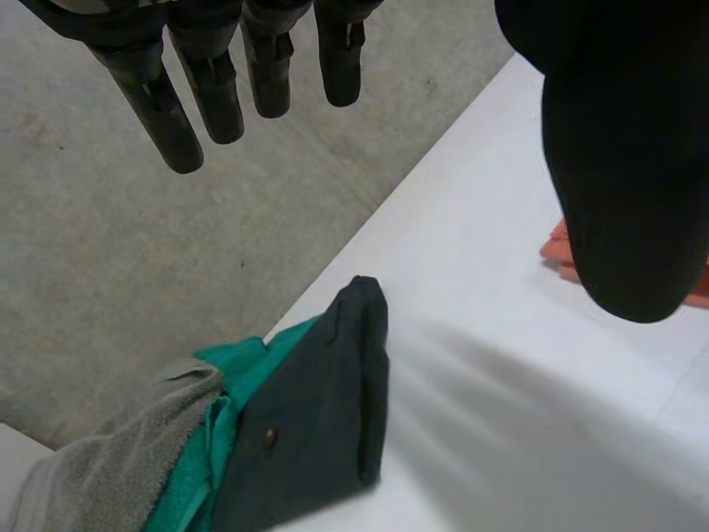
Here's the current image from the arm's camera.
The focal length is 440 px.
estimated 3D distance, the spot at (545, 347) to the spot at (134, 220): 552 millimetres
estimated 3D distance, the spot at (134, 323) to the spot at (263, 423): 337 millimetres
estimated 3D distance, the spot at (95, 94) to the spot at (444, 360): 560 millimetres
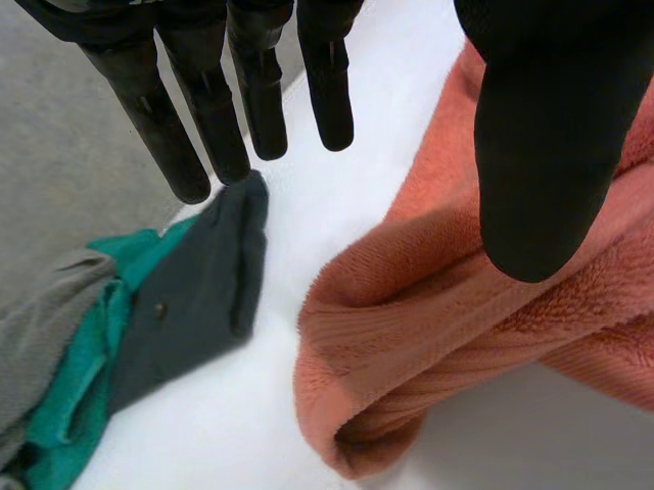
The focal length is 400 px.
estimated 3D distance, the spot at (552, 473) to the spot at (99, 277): 421 millimetres
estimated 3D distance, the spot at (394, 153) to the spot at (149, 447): 291 millimetres
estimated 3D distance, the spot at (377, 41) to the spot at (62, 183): 485 millimetres
